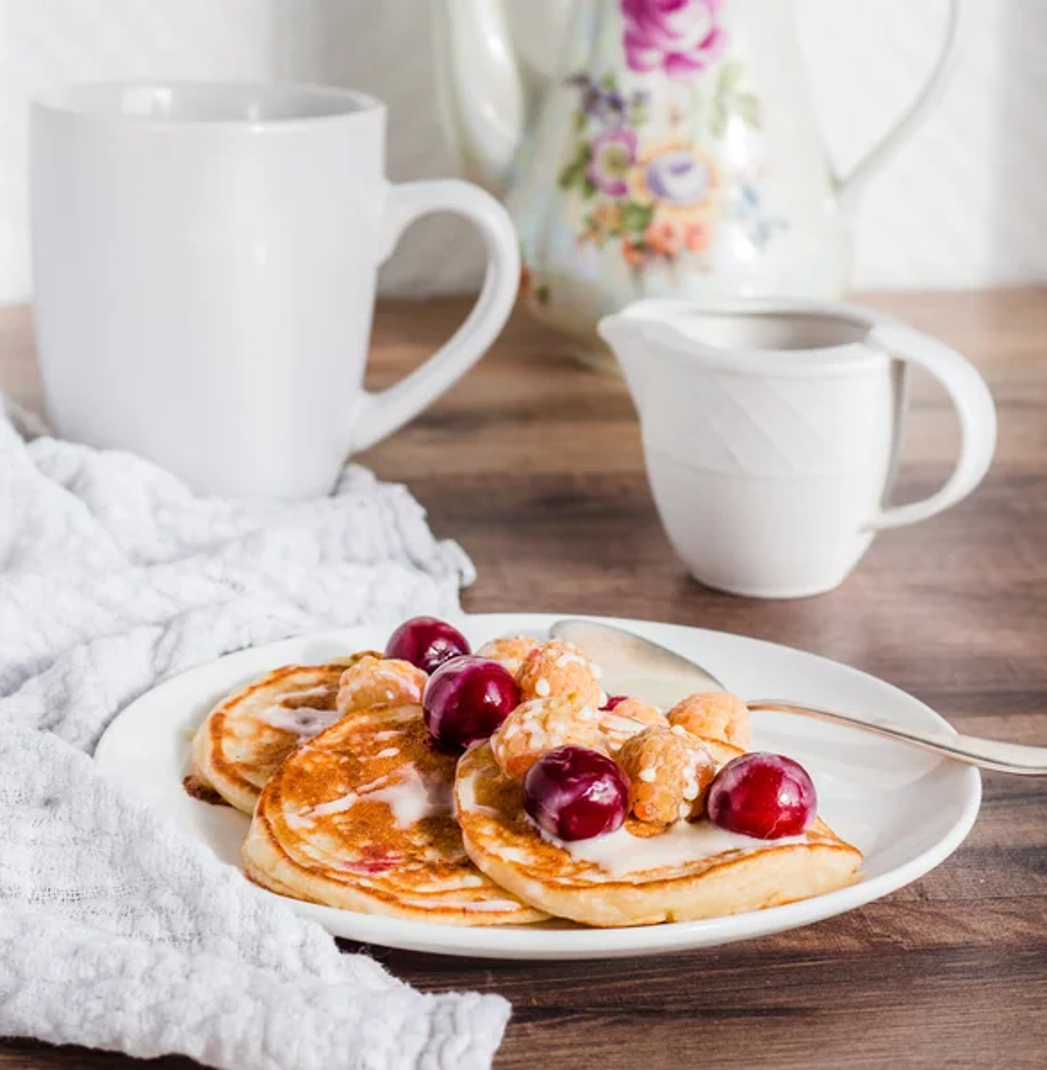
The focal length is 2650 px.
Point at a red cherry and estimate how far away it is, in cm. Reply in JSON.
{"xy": [762, 798], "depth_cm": 54.1}
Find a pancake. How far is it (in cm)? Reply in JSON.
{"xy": [641, 858], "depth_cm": 53.9}
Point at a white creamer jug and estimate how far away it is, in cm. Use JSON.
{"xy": [785, 432], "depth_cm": 71.4}
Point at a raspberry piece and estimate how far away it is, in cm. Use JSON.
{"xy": [544, 732], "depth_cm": 55.7}
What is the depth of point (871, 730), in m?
0.612
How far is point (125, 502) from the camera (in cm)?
73.4
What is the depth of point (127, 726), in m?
0.614
